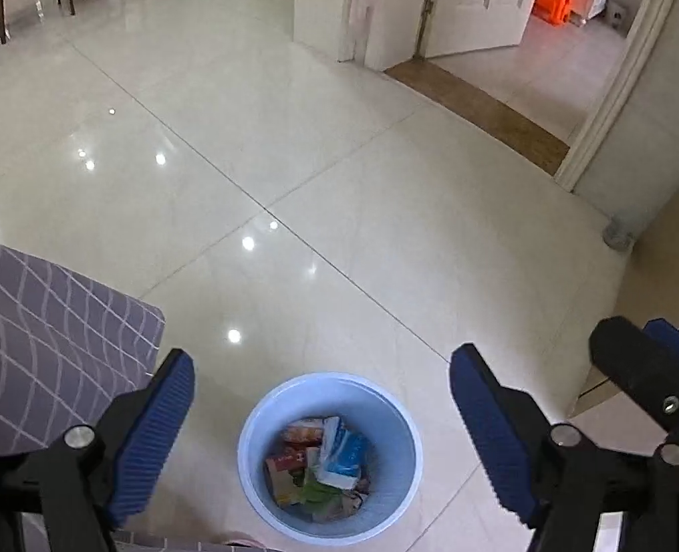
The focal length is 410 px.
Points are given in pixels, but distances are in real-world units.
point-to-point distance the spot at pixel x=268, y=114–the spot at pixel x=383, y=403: 101.7 cm
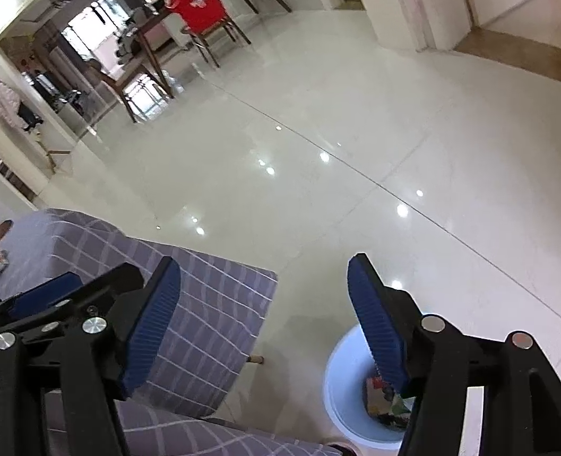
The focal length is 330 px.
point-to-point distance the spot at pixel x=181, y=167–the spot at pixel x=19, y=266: 147.6 cm
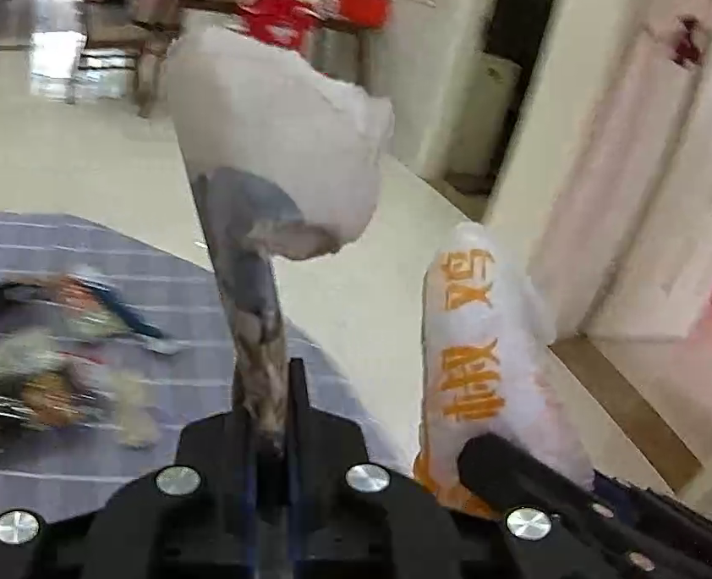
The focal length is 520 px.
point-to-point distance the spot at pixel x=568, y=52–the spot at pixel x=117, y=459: 171.6 cm
